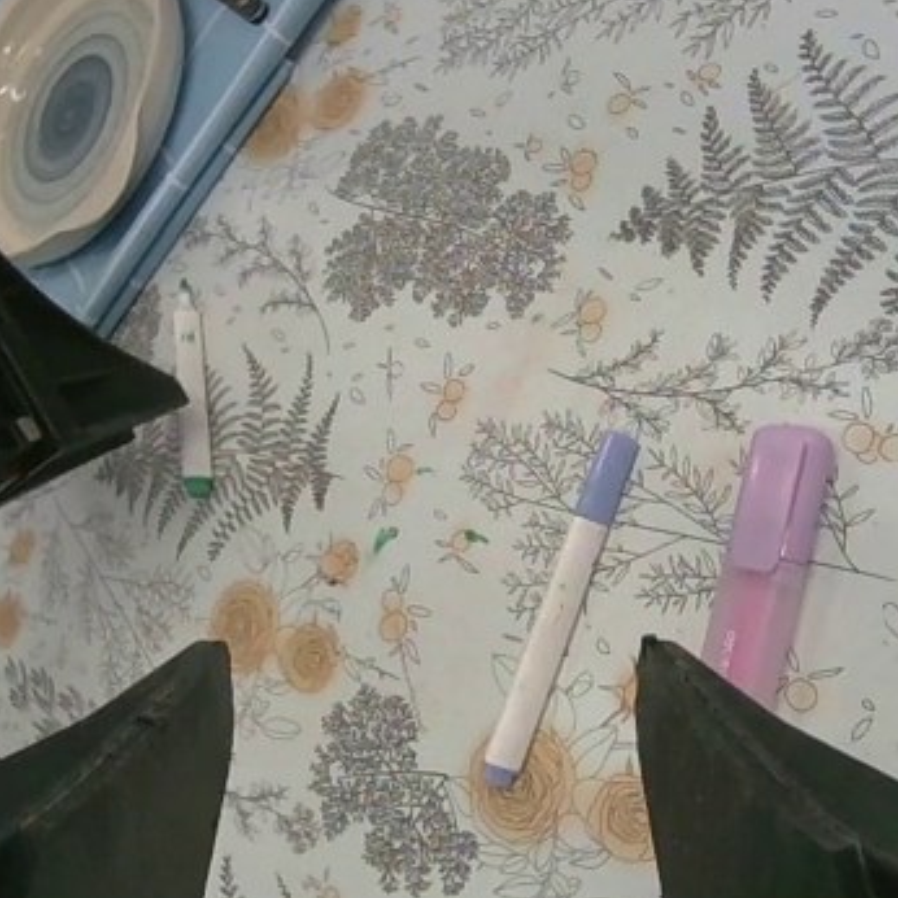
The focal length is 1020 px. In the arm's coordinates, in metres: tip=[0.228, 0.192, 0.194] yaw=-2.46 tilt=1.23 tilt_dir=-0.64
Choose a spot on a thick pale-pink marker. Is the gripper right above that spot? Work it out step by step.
Thick pale-pink marker: pixel (792, 458)
Where the gripper would land: (802, 739)
Gap right in the picture ≈ 0.010 m
Gap up in the picture ≈ 0.077 m
Picture right, in the arm's axes = (cos(yaw), sin(yaw)) = (cos(-2.46), sin(-2.46)) = (-0.777, -0.630)
Picture up, in the arm's axes = (-sin(yaw), cos(yaw)) = (0.630, -0.777)
Move = gap right × picture right + gap up × picture up = 0.010 × (-0.777, -0.630) + 0.077 × (0.630, -0.777) = (0.041, -0.066) m
New position = tip + move = (0.228, 0.192) + (0.041, -0.066) = (0.269, 0.126) m
Length of the move = √(0.041² + (-0.066)²) = 0.078 m
Lined up (within 0.02 m)? 0.078 ≥ 0.02, so no
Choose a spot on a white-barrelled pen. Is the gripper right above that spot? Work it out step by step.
White-barrelled pen: pixel (188, 320)
Where the gripper would land: (802, 739)
Gap right in the picture ≈ -0.266 m
Gap up in the picture ≈ 0.205 m
Picture right, in the arm's axes = (cos(yaw), sin(yaw)) = (cos(-2.46), sin(-2.46)) = (-0.777, -0.630)
Picture up, in the arm's axes = (-sin(yaw), cos(yaw)) = (0.630, -0.777)
Move = gap right × picture right + gap up × picture up = -0.266 × (-0.777, -0.630) + 0.205 × (0.630, -0.777) = (0.336, 0.008) m
New position = tip + move = (0.228, 0.192) + (0.336, 0.008) = (0.564, 0.200) m
Length of the move = √(0.336² + 0.008²) = 0.336 m
Lined up (within 0.02 m)? 0.336 ≥ 0.02, so no
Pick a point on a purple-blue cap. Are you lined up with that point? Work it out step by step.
Purple-blue cap: pixel (613, 458)
Where the gripper would land: (802, 739)
Gap right in the picture ≈ -0.050 m
Gap up in the picture ≈ 0.092 m
Picture right, in the arm's axes = (cos(yaw), sin(yaw)) = (cos(-2.46), sin(-2.46)) = (-0.777, -0.630)
Picture up, in the arm's axes = (-sin(yaw), cos(yaw)) = (0.630, -0.777)
Move = gap right × picture right + gap up × picture up = -0.050 × (-0.777, -0.630) + 0.092 × (0.630, -0.777) = (0.097, -0.040) m
New position = tip + move = (0.228, 0.192) + (0.097, -0.040) = (0.325, 0.152) m
Length of the move = √(0.097² + (-0.040)²) = 0.105 m
Lined up (within 0.02 m)? 0.105 ≥ 0.02, so no
